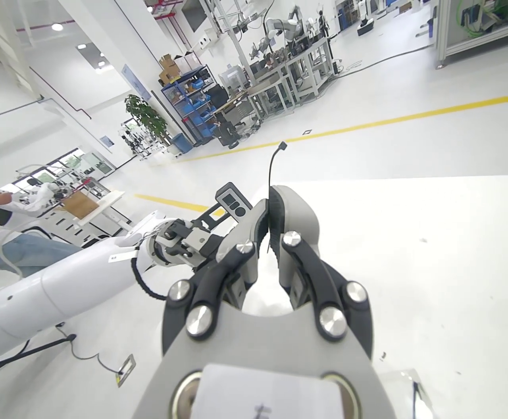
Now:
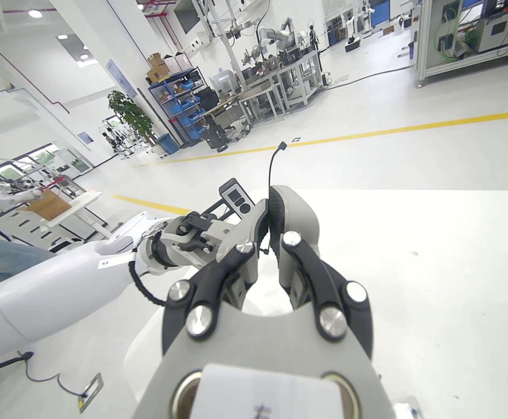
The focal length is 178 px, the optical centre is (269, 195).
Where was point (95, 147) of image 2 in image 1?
[116, 149]
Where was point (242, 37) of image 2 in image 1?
[249, 30]
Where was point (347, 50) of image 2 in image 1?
[360, 34]
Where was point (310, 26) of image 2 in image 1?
[319, 11]
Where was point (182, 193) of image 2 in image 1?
[197, 190]
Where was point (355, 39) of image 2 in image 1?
[368, 20]
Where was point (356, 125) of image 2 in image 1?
[370, 113]
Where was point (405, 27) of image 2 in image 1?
[424, 2]
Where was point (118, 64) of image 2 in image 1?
[132, 68]
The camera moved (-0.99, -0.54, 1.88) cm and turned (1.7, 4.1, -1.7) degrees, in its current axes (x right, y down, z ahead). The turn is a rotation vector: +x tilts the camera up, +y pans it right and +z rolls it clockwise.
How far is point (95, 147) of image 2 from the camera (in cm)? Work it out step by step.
In image 1: (116, 149)
Lens distortion: small
Without the rotation = (116, 149) rotated by (-1.7, -4.1, 1.7) degrees = (95, 147)
Parallax in x = 95 − 95 = 0 px, too small to triangulate
Depth ≈ 555.2 cm
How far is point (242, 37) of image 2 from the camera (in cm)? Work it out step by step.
In image 1: (249, 30)
Lens distortion: small
Without the rotation = (249, 30) rotated by (-1.7, -4.1, 1.7) degrees = (241, 37)
Parallax in x = 241 − 242 = -1 px, too small to triangulate
Depth ≈ 383.0 cm
